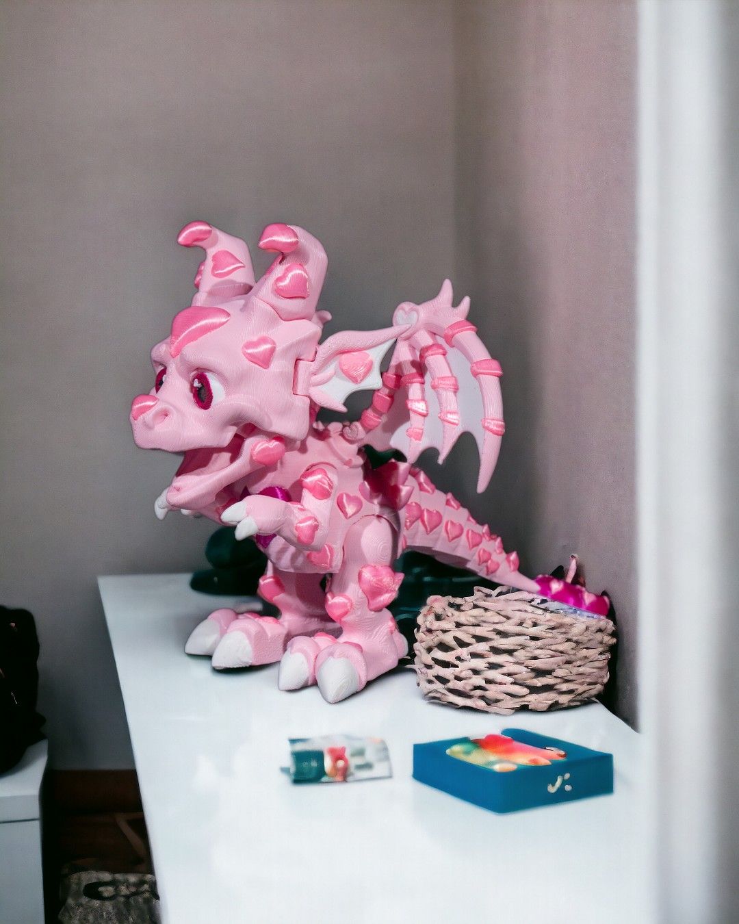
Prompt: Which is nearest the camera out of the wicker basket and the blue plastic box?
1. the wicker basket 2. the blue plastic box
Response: 2

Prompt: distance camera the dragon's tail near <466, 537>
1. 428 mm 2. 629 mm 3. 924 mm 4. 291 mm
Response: 3

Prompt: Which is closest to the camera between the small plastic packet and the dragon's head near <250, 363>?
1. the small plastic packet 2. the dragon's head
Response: 1

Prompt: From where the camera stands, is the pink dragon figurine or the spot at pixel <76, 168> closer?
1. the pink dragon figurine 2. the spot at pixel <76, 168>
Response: 1

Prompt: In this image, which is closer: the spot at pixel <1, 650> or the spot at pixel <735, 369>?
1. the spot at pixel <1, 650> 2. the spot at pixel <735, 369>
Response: 2

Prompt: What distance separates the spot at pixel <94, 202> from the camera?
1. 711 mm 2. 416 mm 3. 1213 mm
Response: 3

